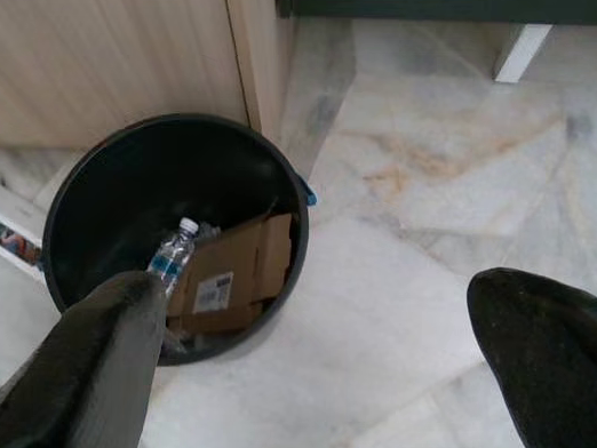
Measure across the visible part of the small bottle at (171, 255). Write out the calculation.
Actual size ≈ 4.8 cm
Edge pixels: (159, 249), (187, 263)
Apparent size = √((187 − 159)² + (263 − 249)²) = 31 px
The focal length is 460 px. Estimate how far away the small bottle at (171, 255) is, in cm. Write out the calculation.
Depth = focal length × actual size / apparent size = 460 × 4.8 / 31 = 71.2 cm
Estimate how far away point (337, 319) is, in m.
0.704
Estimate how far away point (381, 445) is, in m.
0.640
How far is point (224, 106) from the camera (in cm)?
59.5
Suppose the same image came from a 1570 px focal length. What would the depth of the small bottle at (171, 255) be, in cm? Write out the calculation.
Depth = focal length × actual size / apparent size = 1570 × 4.8 / 31 = 243.1 cm
